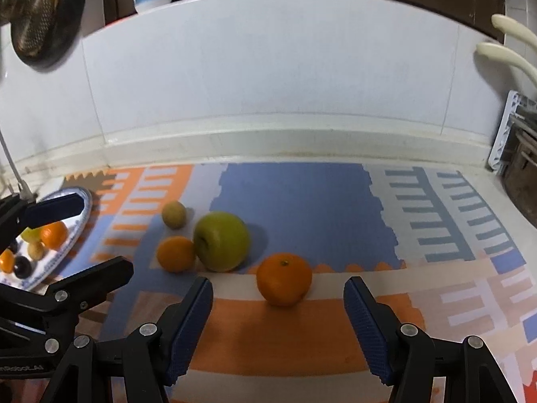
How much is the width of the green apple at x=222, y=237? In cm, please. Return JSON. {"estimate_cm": 4.6}
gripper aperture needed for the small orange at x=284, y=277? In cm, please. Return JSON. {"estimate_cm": 3.9}
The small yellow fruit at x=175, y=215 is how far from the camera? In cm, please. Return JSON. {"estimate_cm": 23.7}
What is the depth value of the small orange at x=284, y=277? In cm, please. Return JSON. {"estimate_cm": 16.6}
